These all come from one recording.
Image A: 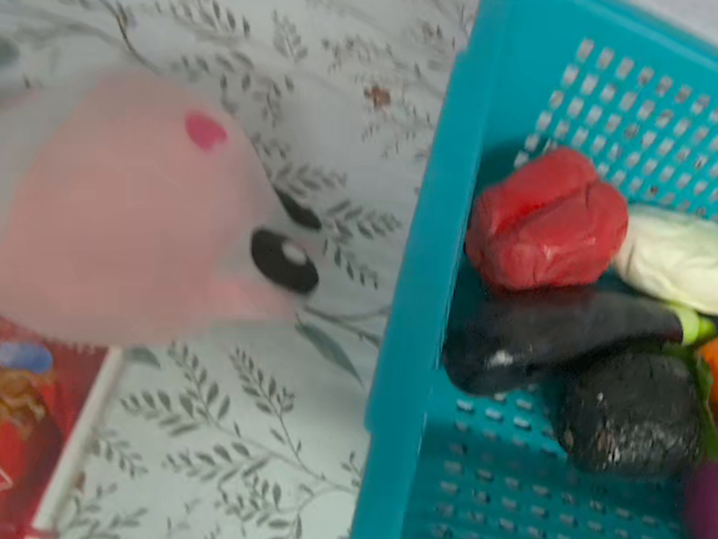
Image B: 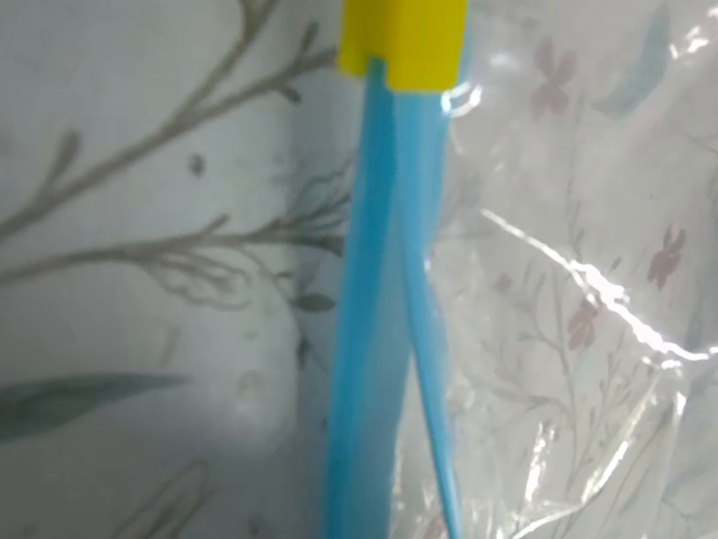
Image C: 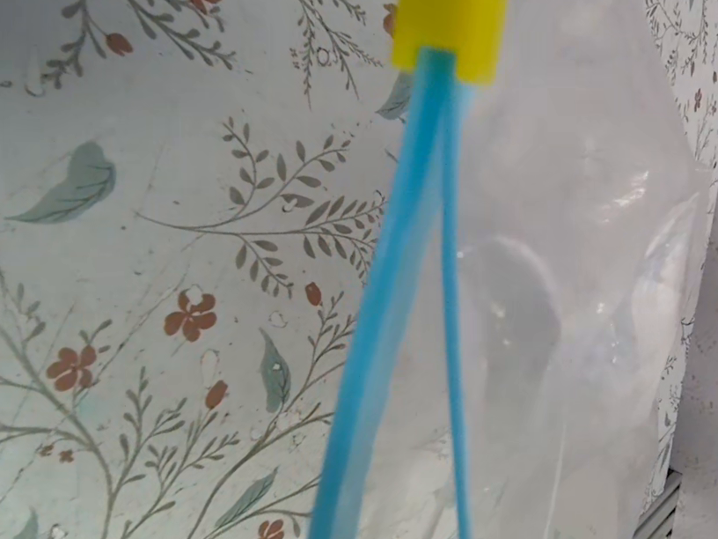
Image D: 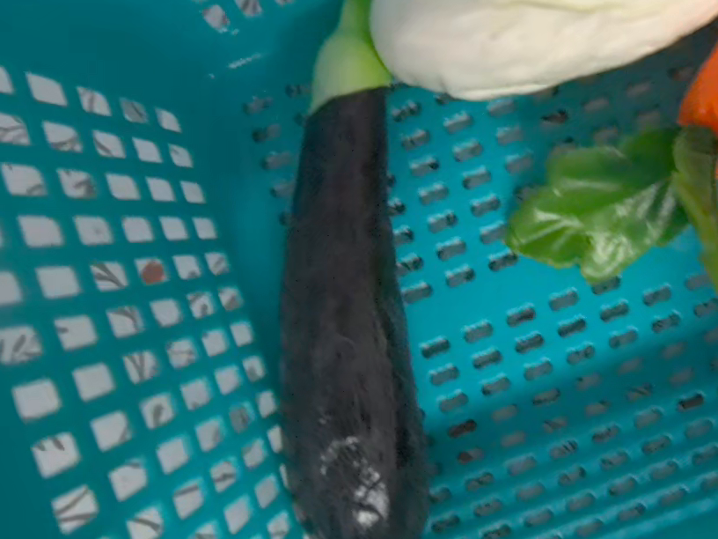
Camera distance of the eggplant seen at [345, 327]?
Approximately 166 millimetres.

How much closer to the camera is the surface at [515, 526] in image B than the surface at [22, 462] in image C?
60 millimetres.

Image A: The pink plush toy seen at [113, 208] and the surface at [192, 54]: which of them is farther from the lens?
The surface at [192, 54].

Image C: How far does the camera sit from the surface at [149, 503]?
Approximately 210 millimetres.

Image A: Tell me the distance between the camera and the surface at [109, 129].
Approximately 201 millimetres.

